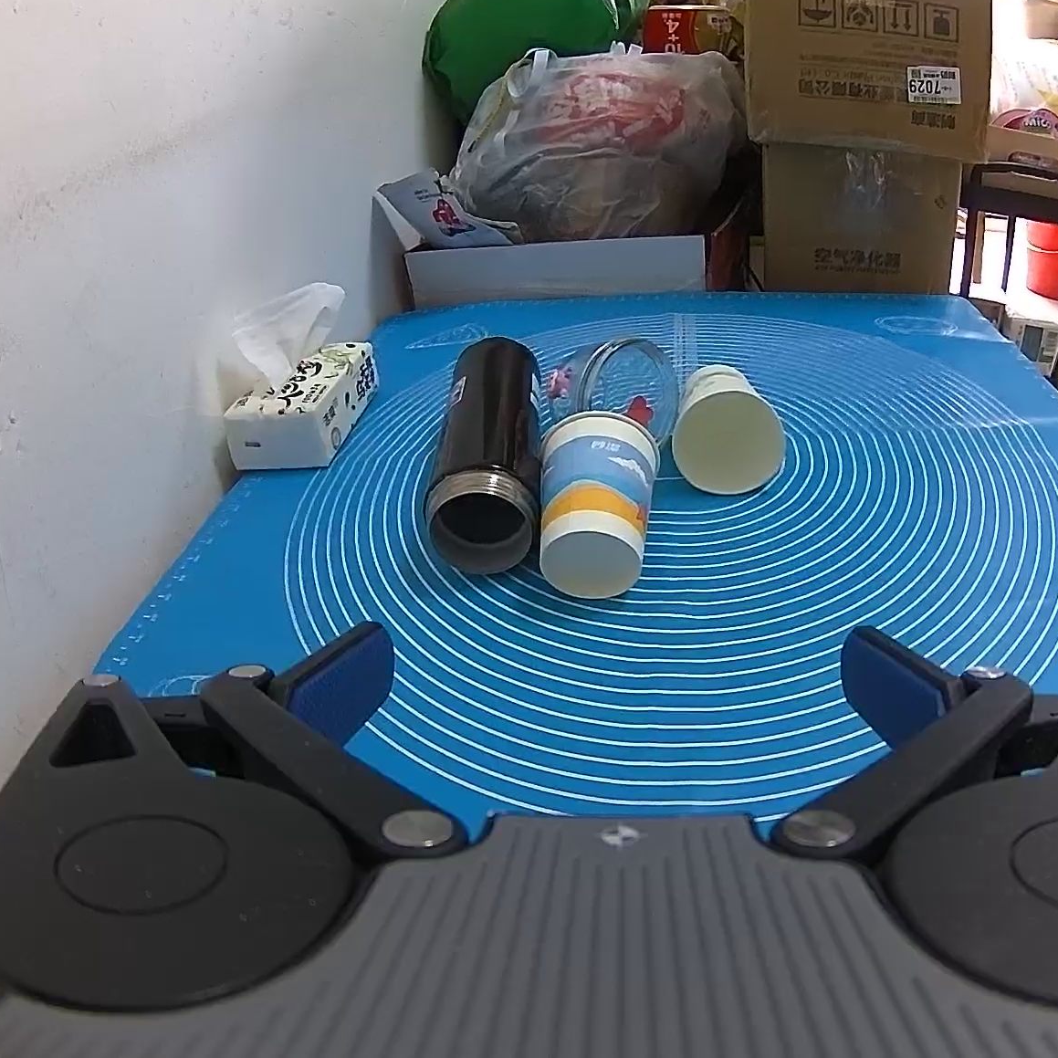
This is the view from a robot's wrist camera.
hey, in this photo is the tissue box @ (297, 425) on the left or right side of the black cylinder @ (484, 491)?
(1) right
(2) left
(2) left
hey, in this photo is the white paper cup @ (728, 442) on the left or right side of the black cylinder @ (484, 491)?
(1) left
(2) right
(2) right
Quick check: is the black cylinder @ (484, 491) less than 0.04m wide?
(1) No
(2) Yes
(1) No
